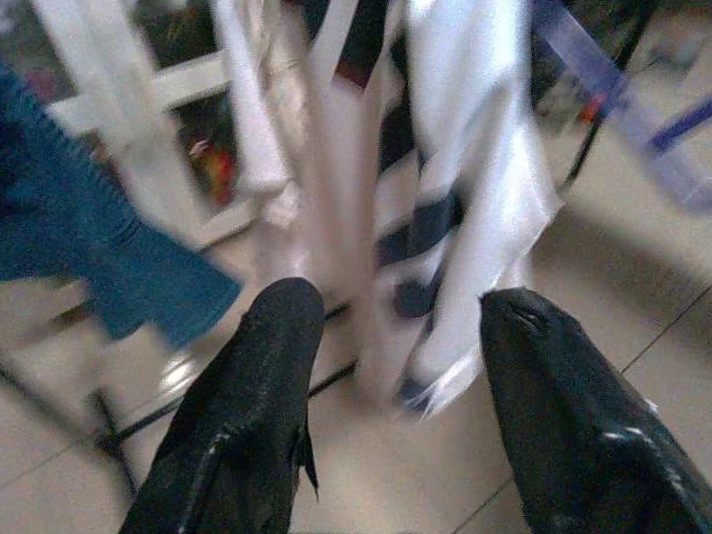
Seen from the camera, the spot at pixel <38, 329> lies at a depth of 1.000m.
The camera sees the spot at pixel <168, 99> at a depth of 0.920m.
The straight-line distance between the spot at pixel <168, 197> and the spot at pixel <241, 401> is 1.001m.
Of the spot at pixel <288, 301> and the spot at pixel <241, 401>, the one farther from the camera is the spot at pixel <288, 301>.
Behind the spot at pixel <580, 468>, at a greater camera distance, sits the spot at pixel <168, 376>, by 0.857m.
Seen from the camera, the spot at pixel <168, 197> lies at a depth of 0.971m.
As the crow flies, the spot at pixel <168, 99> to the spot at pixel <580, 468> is 1.020m.
